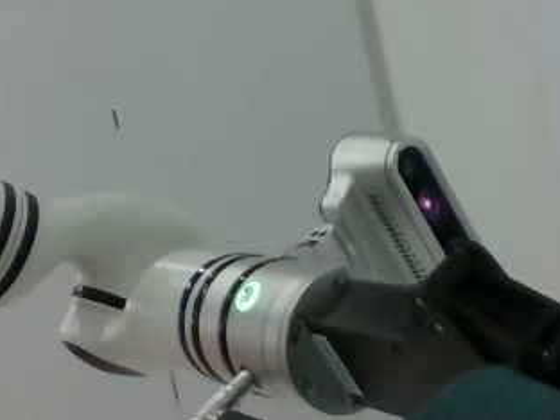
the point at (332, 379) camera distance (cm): 37
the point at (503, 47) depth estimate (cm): 109
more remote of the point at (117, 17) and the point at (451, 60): point at (117, 17)
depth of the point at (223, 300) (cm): 41
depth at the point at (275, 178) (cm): 146
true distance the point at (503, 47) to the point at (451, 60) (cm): 14
